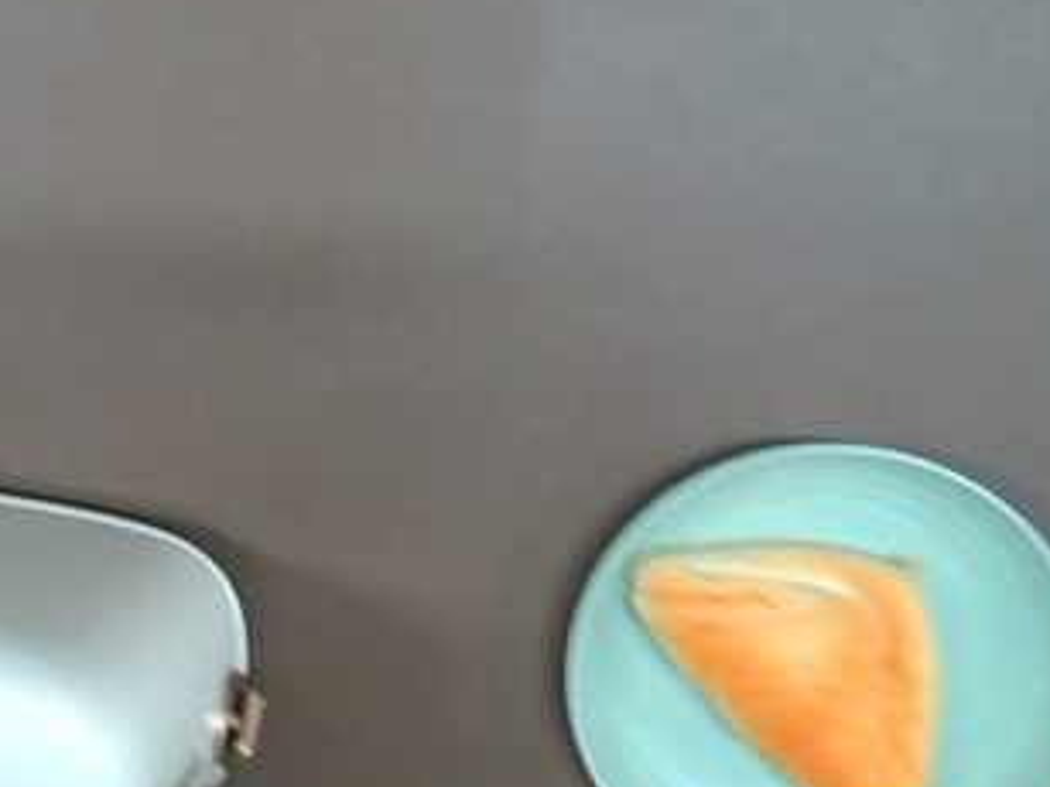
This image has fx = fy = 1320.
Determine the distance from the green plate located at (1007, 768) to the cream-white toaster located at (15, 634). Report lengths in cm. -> about 39.1 cm
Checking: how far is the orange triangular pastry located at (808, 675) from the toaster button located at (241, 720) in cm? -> about 22.5 cm
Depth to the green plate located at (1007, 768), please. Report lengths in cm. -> about 52.3 cm
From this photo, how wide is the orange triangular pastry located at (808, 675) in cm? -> about 9.3 cm
